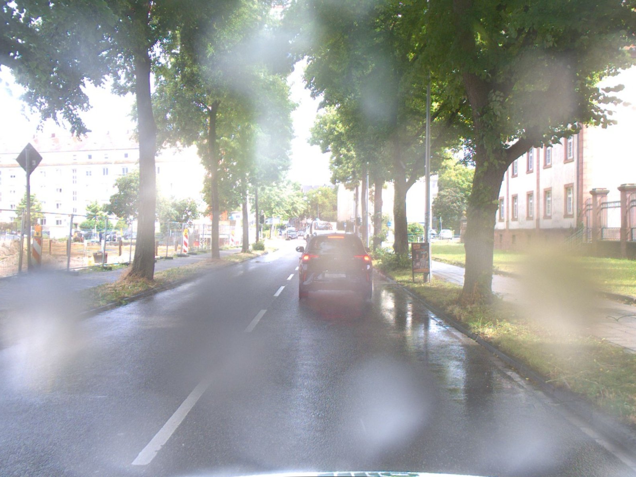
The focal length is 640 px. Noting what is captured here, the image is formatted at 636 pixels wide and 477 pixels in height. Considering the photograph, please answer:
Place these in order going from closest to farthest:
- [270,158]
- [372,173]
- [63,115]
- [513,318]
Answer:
[513,318], [63,115], [372,173], [270,158]

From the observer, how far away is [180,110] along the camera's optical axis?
30583mm

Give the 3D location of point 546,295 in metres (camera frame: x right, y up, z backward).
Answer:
(5.70, -1.35, -15.88)

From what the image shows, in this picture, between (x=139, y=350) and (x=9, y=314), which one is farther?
(x=9, y=314)

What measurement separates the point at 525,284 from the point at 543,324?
9582 mm

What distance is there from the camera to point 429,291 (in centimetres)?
1726

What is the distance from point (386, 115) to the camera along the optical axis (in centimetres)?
2506

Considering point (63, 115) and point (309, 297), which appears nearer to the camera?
point (309, 297)

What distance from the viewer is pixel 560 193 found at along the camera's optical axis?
135 feet

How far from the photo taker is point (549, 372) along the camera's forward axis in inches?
269

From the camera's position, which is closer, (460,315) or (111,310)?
(460,315)

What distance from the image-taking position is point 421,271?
19.8 metres

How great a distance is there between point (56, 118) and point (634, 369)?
1861cm

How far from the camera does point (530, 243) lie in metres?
47.4

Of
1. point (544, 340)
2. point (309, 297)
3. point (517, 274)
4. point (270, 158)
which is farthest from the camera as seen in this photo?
point (270, 158)

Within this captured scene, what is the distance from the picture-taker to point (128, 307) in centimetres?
1510

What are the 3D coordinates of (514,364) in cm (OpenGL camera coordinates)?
(235, -143, -763)

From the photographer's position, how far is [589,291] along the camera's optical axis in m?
15.6

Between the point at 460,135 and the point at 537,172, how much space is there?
25.2 meters

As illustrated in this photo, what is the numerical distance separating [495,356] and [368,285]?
6258mm

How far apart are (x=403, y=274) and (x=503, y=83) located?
12.3 m

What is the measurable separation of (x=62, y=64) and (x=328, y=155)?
41.5 m

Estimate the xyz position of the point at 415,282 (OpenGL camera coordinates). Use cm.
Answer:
(309, -133, -2014)
